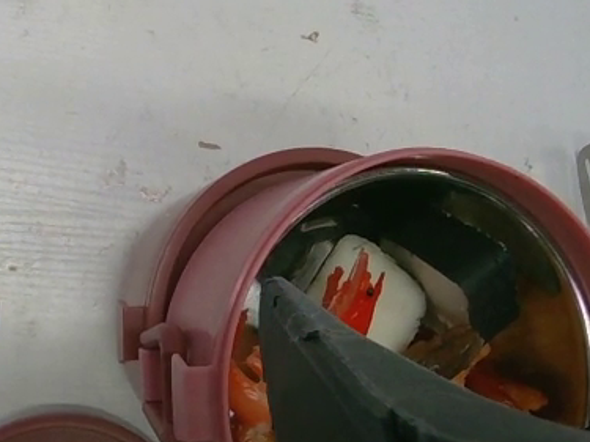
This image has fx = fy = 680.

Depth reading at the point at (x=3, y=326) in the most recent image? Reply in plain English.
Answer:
I'd estimate 32 centimeters.
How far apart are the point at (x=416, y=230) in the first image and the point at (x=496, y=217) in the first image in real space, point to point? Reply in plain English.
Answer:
3 centimeters
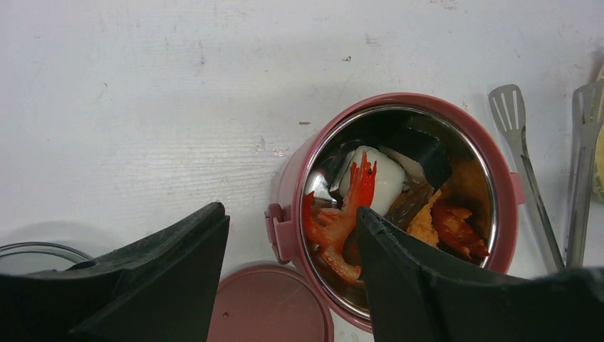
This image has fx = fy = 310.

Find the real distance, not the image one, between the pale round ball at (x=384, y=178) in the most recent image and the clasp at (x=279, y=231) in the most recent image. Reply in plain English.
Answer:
roughly 8 centimeters
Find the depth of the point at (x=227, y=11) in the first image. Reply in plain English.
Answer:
39 centimeters or so.
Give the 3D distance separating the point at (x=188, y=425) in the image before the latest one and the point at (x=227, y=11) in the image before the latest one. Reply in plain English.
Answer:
The distance is about 26 centimeters.
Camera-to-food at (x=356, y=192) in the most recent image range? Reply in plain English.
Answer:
Roughly 19 centimeters.
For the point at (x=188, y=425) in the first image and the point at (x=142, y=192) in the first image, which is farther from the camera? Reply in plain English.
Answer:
The point at (x=142, y=192) in the first image.
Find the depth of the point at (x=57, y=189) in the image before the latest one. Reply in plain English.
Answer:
34 centimeters.
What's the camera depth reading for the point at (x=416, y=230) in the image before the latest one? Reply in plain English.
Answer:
26 centimeters, roughly.
